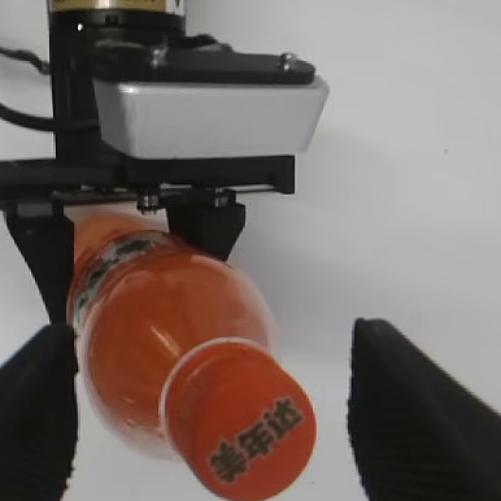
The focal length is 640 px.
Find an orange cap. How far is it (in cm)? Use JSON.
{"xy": [240, 419], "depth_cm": 13.2}
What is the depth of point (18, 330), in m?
0.348
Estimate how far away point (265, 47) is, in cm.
37.1
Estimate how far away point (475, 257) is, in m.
0.423
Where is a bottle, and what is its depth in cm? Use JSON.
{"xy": [183, 374], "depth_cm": 13.9}
